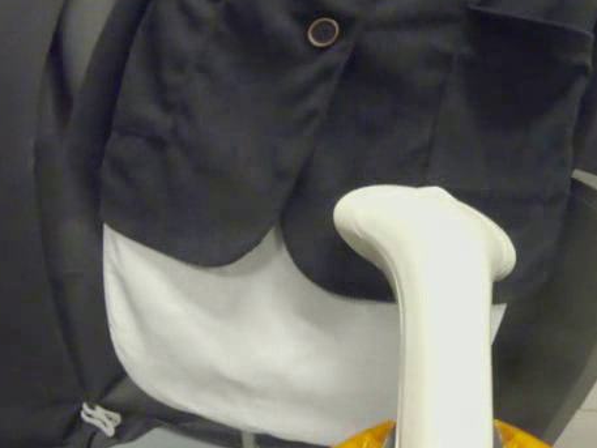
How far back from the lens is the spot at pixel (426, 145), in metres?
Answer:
0.257 m.
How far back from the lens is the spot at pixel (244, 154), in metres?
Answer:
0.259 m.
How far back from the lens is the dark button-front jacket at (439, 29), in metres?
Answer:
0.238 m.
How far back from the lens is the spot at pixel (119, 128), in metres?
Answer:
0.283 m.
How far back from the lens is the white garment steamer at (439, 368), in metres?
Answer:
0.106 m.
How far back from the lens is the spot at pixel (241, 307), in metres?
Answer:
0.288 m.
